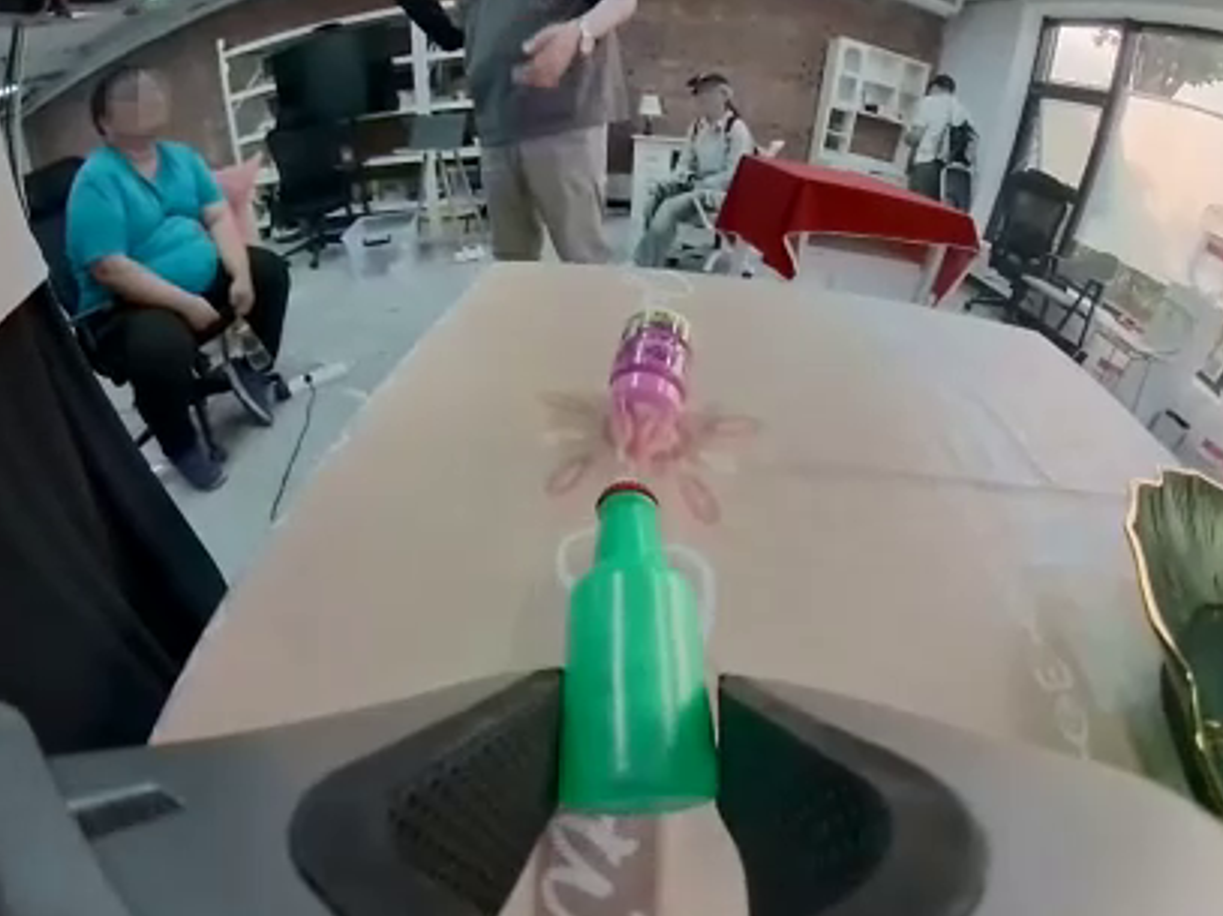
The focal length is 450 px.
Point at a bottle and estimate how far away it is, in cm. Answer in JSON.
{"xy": [638, 725], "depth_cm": 8.8}
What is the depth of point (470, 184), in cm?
303.3
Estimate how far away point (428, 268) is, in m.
2.621
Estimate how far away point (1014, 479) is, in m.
0.212
